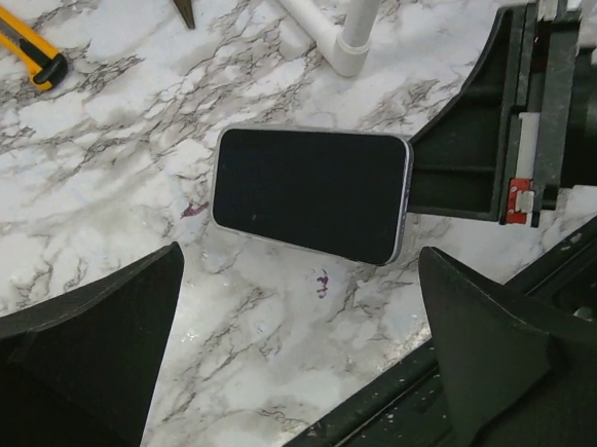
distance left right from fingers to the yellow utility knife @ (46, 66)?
Maybe 24.8 cm left.
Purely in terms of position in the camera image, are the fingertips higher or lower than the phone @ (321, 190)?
In the camera image, the fingertips appear lower than the phone @ (321, 190).
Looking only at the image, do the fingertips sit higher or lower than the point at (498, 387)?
The fingertips are higher in the image.
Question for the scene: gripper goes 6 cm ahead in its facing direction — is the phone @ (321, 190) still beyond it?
Yep
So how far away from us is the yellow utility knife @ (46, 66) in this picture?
It's roughly 37.2 cm from the lens.
